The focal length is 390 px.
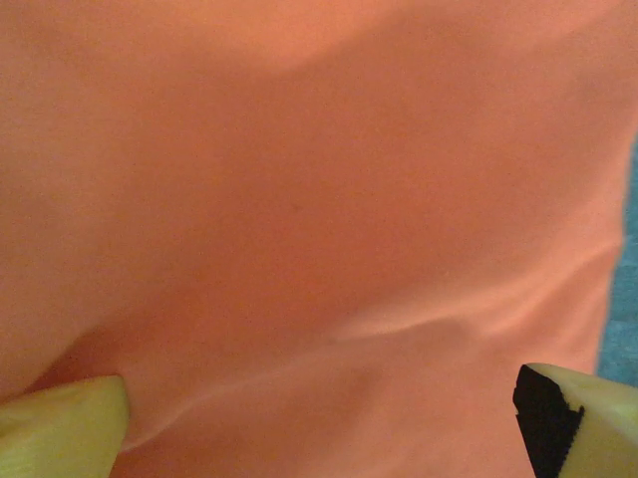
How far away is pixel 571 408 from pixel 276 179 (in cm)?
9.0

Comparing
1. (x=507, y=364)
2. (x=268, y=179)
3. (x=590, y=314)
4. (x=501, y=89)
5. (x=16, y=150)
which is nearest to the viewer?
(x=16, y=150)

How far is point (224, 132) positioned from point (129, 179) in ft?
0.091

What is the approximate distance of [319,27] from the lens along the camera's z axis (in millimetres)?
107

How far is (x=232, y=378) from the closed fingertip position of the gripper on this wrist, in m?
0.038

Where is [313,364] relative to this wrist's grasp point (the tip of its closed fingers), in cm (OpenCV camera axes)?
(-0.1, 0.9, 4.5)

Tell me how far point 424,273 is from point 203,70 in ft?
0.332

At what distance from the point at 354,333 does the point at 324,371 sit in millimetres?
18

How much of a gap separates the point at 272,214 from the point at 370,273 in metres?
0.042

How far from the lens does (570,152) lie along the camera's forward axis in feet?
0.554

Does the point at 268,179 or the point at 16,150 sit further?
the point at 268,179

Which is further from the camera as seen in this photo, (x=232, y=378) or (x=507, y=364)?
(x=507, y=364)

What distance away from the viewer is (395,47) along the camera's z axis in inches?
4.77

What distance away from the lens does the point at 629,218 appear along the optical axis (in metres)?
0.197

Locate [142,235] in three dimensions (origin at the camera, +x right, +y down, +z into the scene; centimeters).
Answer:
(-4.5, -0.1, 10.3)

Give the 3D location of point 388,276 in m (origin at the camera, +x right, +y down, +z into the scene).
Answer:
(0.027, 0.013, 0.141)

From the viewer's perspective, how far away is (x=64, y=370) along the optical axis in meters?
0.098

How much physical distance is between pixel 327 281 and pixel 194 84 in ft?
0.235

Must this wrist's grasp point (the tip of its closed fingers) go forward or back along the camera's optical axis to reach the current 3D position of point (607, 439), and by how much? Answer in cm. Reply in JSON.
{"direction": "back", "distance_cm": 2.8}

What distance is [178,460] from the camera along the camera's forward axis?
0.115m

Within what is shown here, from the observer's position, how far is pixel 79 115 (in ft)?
0.294

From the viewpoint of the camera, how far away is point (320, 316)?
0.434 ft

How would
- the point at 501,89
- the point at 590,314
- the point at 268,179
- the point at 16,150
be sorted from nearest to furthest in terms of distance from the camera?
the point at 16,150 → the point at 268,179 → the point at 501,89 → the point at 590,314

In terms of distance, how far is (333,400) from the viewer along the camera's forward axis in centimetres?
14.4

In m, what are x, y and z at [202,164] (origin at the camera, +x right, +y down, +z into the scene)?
(-0.030, -0.020, 0.107)

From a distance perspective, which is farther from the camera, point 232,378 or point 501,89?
point 501,89

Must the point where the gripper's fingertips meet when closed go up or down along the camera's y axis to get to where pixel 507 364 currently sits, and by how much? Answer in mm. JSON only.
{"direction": "down", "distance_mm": 24}
